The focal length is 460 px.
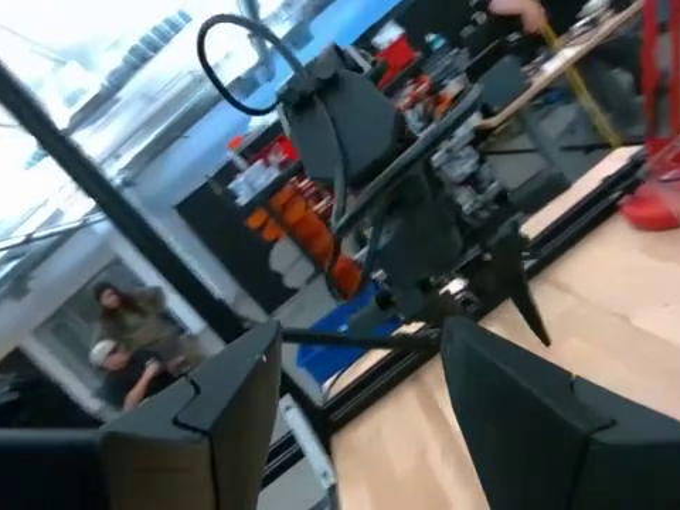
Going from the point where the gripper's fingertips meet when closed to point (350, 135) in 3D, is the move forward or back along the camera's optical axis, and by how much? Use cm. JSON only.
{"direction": "forward", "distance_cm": 16.6}

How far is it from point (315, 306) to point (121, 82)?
2.751m

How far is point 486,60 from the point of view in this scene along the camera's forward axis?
2.314m

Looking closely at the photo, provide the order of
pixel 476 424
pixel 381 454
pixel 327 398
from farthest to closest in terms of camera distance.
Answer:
pixel 327 398, pixel 381 454, pixel 476 424

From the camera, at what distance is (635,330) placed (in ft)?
1.717

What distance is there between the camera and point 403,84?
2.381 m

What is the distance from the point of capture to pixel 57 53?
349.7 centimetres

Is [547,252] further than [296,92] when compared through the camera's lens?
Yes

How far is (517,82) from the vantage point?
2.288 metres

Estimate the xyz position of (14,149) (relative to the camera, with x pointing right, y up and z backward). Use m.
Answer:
(-2.962, 0.962, -3.981)

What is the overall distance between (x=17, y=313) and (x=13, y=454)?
217.19 inches

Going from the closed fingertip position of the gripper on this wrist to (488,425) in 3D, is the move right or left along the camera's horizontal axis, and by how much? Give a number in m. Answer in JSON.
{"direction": "right", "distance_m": 0.022}

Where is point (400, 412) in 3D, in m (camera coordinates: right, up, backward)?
(0.090, -0.239, -0.695)

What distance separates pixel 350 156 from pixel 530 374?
217mm

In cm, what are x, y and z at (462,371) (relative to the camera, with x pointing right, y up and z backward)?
(2.5, -2.4, -9.4)

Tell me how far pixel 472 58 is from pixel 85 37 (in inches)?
120.93

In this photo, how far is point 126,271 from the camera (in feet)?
15.805

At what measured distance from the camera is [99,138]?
441.7cm

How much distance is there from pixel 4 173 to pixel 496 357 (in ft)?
16.767

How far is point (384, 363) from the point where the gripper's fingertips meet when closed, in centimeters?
72.0

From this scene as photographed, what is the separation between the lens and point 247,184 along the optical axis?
9.554ft

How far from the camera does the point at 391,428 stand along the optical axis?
67.6 cm

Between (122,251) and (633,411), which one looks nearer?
(633,411)

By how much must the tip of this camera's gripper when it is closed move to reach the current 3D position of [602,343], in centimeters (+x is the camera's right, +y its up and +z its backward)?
(29.8, -8.3, -43.1)

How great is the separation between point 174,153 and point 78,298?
1.830 meters

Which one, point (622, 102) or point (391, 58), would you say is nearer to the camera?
point (391, 58)

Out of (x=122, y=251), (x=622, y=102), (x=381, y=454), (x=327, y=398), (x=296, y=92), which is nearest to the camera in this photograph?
(x=296, y=92)
